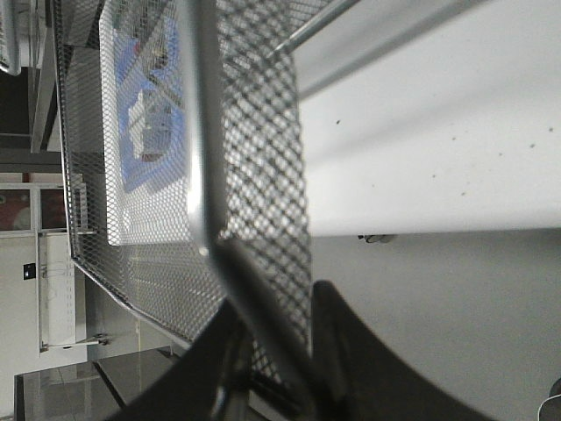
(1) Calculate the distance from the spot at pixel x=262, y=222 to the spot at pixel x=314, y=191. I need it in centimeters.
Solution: About 14.8 cm.
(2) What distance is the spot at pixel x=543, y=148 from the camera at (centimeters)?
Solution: I'd say 14.9 cm.
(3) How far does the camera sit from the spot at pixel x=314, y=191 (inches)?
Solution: Roughly 10.0 in.
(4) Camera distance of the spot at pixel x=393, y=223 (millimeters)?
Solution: That's 208 mm.
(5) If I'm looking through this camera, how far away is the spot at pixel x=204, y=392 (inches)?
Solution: Maybe 2.7 in.
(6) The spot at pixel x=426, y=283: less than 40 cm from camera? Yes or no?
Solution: no
